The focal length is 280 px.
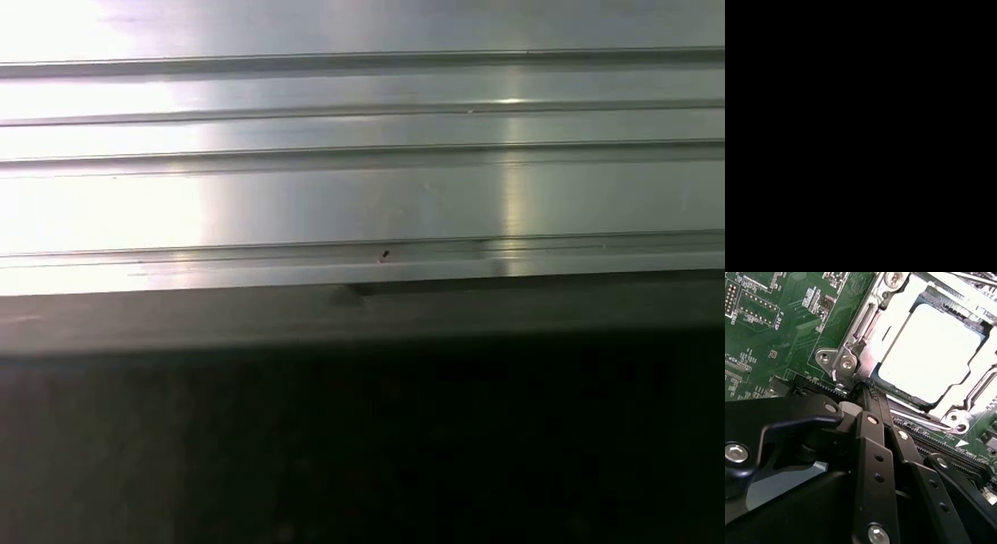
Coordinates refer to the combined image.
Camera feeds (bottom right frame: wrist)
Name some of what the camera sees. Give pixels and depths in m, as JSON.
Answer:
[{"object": "socket", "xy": [856, 329], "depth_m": 0.142}, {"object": "cpu", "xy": [930, 355], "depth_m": 0.147}]

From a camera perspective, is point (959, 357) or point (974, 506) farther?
point (959, 357)

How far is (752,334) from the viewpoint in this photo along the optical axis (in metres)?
0.148

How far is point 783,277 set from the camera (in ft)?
0.446

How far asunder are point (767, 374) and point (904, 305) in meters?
0.083

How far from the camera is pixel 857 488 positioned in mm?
75

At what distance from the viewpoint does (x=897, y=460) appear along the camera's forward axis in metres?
0.107

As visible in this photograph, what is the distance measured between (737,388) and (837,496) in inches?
4.44

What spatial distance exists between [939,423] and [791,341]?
9.9 cm

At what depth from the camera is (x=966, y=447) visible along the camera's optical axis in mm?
185

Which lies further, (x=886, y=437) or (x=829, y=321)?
(x=829, y=321)

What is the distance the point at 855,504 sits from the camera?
0.069 m

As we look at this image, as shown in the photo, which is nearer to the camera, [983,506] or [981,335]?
[983,506]

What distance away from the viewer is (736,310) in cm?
14.2

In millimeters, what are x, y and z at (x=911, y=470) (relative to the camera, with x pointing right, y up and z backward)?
(18, -22, -99)

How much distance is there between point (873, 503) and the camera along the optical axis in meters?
0.072

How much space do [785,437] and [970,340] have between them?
104 millimetres

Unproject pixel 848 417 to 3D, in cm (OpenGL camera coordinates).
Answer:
(-0.6, -0.4, -12.3)
